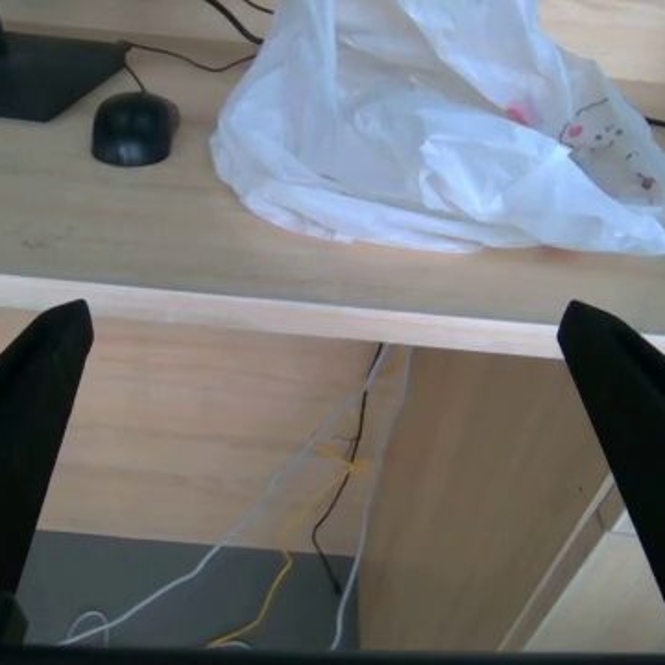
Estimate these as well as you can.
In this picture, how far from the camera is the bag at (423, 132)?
24.3 cm
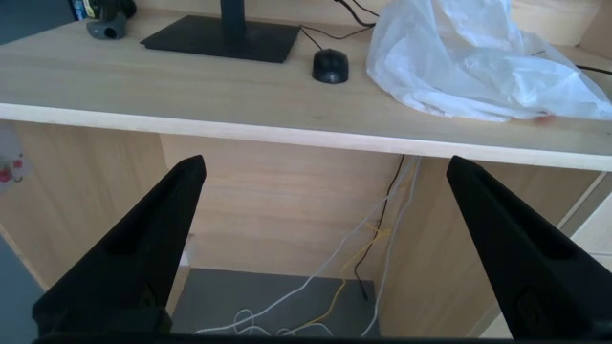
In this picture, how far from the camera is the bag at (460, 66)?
32.6 cm
